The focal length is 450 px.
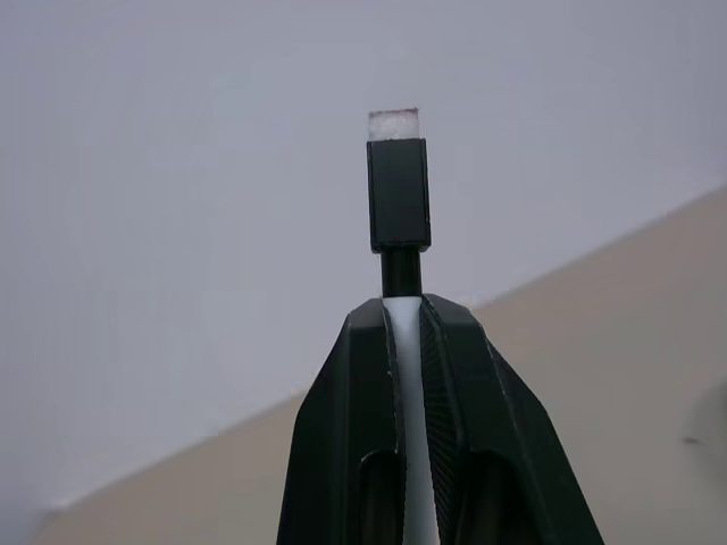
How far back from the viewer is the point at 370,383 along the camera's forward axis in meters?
0.07

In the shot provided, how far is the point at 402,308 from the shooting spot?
0.10 m

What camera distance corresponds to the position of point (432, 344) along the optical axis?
7.8cm

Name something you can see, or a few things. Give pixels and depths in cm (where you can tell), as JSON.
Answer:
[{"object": "tan table", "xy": [591, 376]}, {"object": "black-capped marker", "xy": [399, 210], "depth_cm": 10.0}, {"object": "pale wall", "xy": [203, 170]}]

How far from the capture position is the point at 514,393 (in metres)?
0.07

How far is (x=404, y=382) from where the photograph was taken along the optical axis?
90 millimetres

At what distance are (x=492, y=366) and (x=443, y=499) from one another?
0.072ft

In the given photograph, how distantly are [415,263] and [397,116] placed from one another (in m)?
0.04

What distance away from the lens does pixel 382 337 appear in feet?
0.24

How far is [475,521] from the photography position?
6.3 centimetres

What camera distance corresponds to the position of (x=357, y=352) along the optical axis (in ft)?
0.23

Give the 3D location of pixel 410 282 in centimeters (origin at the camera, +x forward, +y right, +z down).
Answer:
(10.0, 1.0, 0.2)

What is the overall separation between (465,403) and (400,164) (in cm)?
5.9

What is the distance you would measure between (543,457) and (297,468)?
0.03 meters

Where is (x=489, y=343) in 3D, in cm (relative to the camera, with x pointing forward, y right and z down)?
(7.2, 2.0, 1.1)
